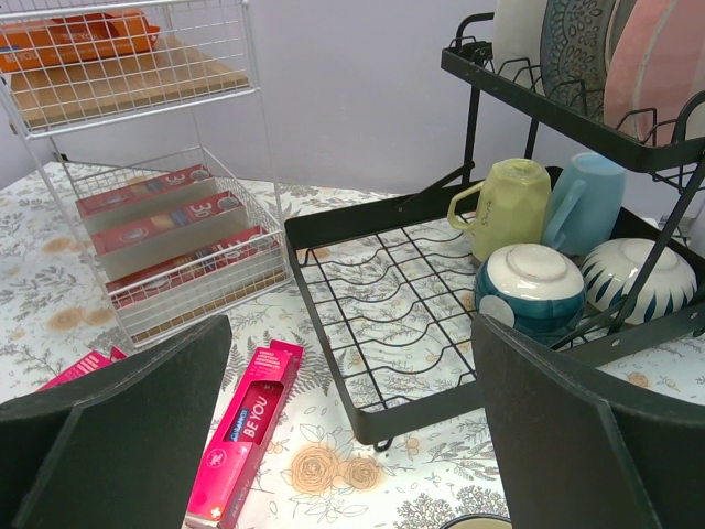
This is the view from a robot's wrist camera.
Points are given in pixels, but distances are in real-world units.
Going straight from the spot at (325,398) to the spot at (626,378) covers 0.296 meters.
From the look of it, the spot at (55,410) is 0.067 meters from the camera.
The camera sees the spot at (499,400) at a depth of 0.120 meters.
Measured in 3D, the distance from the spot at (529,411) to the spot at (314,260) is 0.487 meters.
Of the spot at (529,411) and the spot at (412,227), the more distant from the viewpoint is the spot at (412,227).
